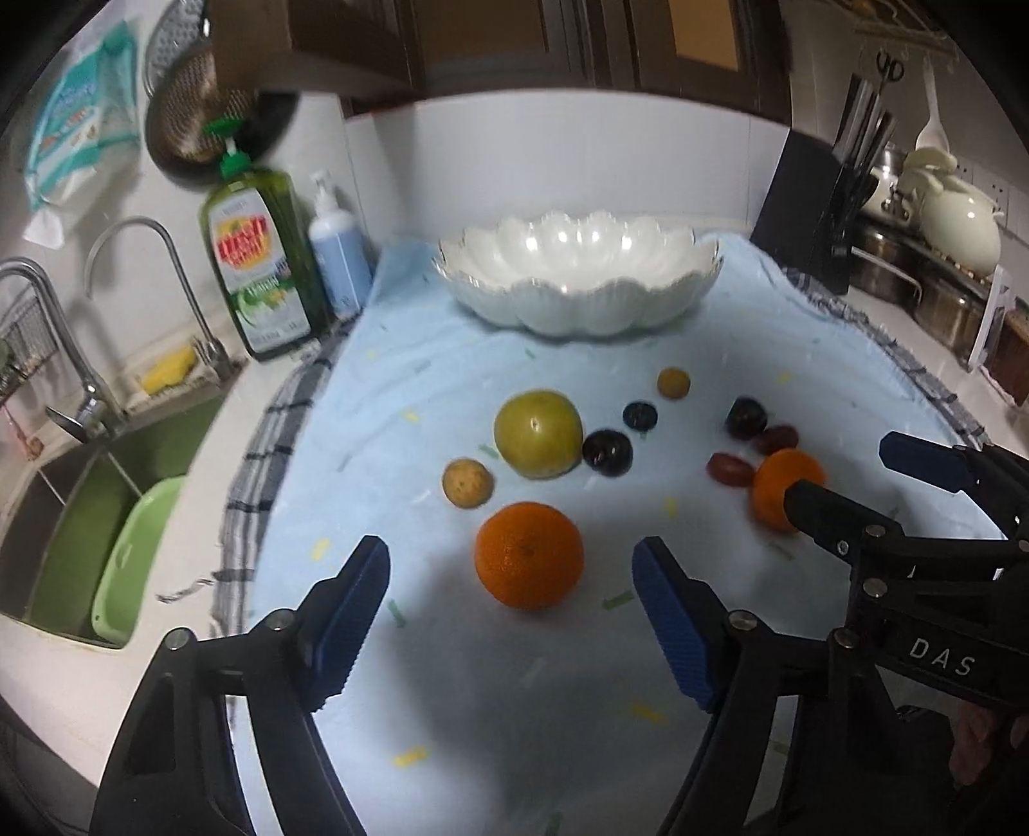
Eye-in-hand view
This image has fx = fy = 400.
> Taking error as where the robot ended minus where it should be, in image x increasing rightward: if it should be at the dish soap bottle seen at (261,258) but ended at the orange seen at (529,554), is the error positive or negative?
positive
> For the slowest grab of the blue pump bottle seen at (338,258), should the gripper parked at the left or right edge of the picture be used?
right
> Seen from the camera, does reaching the blue pump bottle seen at (338,258) from its left put the hand between the orange seen at (529,554) and the blue pump bottle seen at (338,258)?
no
> Measuring sideways from the dish soap bottle seen at (261,258), which edge of the frame, left or right, could a ruler reach only in the longest distance?
right
> Would `dist(the orange seen at (529,554)) < dist(the blue pump bottle seen at (338,258))` evaluate to true, with dist measured from the camera?
yes
